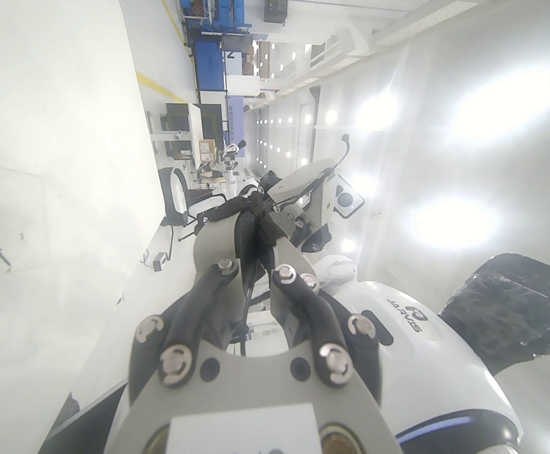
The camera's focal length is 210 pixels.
Prompt: Checking: how far is the spot at x=472, y=408 from my camera right now (m)?
Response: Along the camera's viewing axis, the spot at x=472, y=408 is 0.32 meters out.

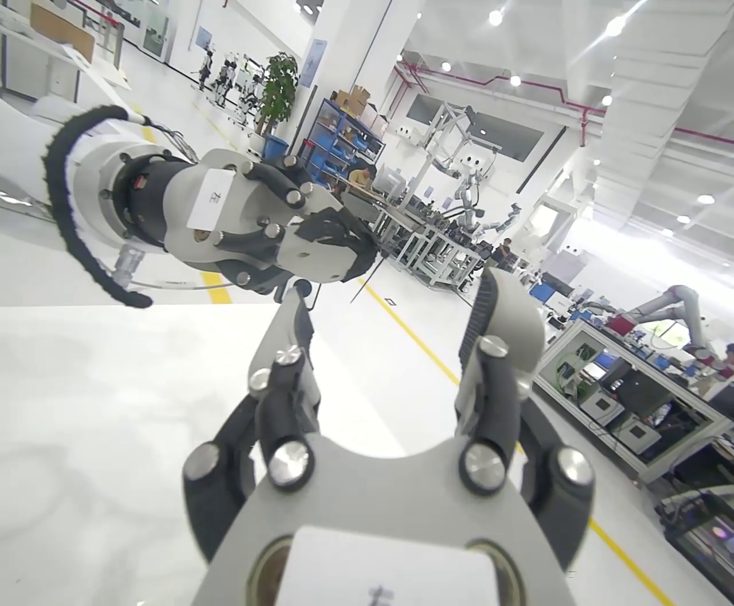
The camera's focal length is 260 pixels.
Prompt: Checking: how far is the spot at x=450, y=17 from my camera right now (m)?
Response: Along the camera's viewing axis, the spot at x=450, y=17 is 4.80 meters out.

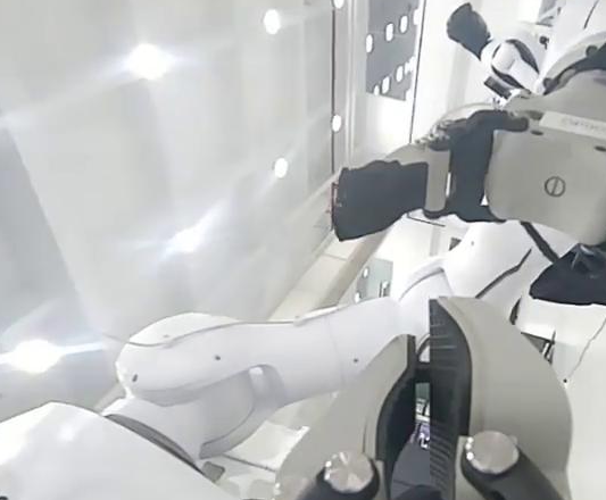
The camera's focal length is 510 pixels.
Prompt: Checking: how far is the spot at x=434, y=65 from my camera right now (m)?
Response: Along the camera's viewing axis, the spot at x=434, y=65 is 6.13 meters out.

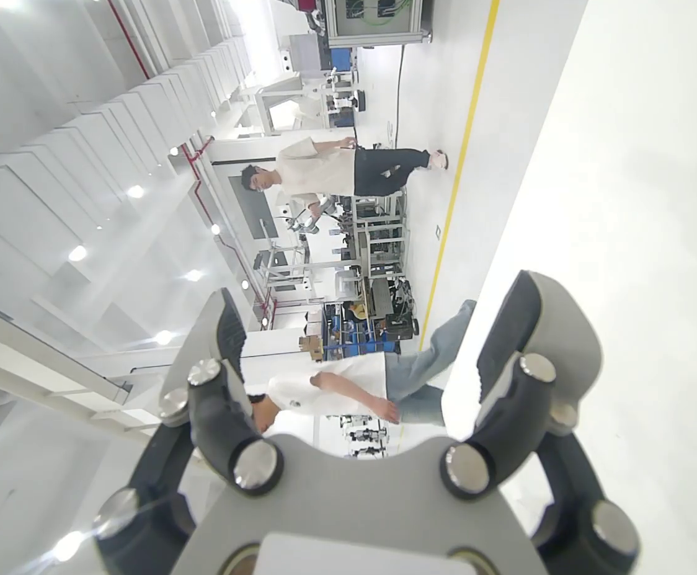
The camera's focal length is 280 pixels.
Prompt: Checking: how far is the spot at x=511, y=262 from my camera right now (m)?
Response: Along the camera's viewing axis, the spot at x=511, y=262 is 0.38 meters out.

